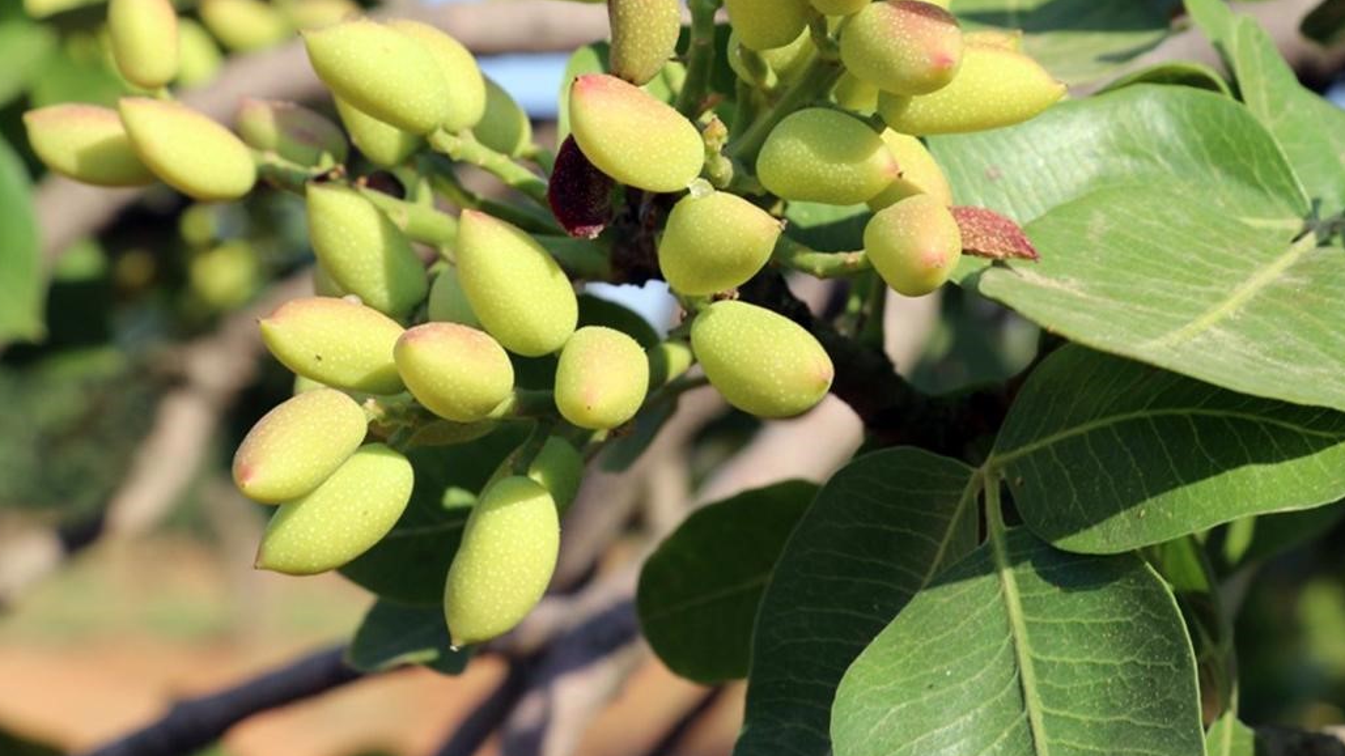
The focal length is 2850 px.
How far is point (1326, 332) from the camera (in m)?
0.35
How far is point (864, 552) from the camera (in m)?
0.39
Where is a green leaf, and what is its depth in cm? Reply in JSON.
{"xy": [1233, 300], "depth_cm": 35.8}
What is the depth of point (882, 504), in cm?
39.1
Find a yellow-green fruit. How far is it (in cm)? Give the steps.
Position in the image: (978, 94)
Edges: (886, 119), (1052, 76)
Apparent span = sqrt((1052 - 886)^2 + (119 - 76)^2) = 171 px
Actual span: about 2.1 cm
Depth = focal length * actual span / apparent span = 2850 * 2.1 / 171 = 35.0 cm
